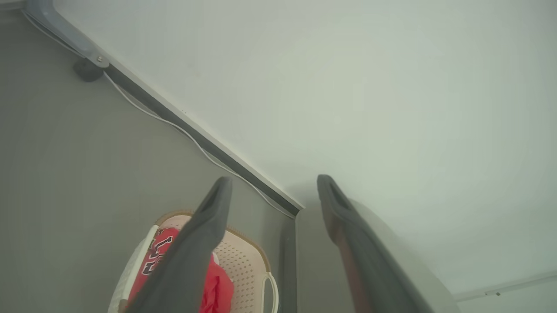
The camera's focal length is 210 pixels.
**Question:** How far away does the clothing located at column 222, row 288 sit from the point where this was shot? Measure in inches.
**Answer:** 17.5 in

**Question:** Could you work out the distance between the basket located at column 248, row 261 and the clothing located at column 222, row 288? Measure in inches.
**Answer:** 4.1 in

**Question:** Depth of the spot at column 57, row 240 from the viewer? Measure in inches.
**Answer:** 14.4 in

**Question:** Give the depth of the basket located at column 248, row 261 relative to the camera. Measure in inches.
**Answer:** 21.2 in

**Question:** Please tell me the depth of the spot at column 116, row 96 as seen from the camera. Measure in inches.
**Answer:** 23.9 in

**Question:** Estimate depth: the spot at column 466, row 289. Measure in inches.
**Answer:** 45.7 in

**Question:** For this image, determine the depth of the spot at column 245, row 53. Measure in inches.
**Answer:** 22.0 in

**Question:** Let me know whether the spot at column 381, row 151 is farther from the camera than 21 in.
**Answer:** yes

